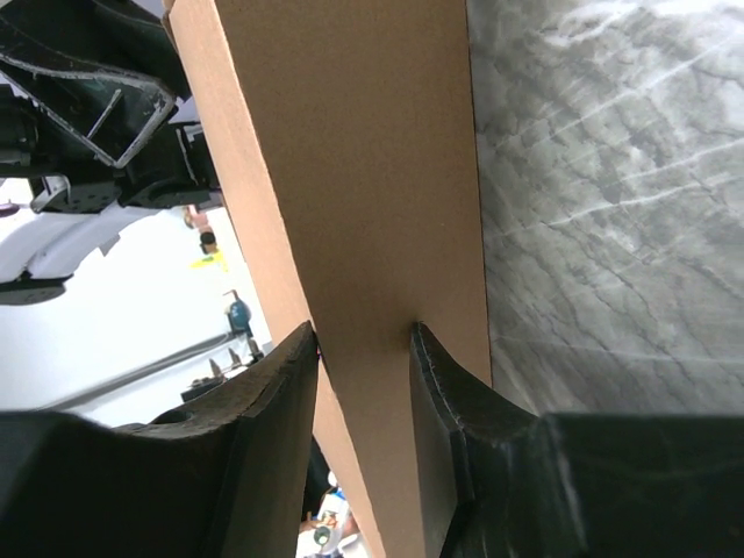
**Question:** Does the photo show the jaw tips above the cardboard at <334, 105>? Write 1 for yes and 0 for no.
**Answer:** 0

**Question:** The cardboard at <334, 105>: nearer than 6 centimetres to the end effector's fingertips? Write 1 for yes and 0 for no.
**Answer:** 0

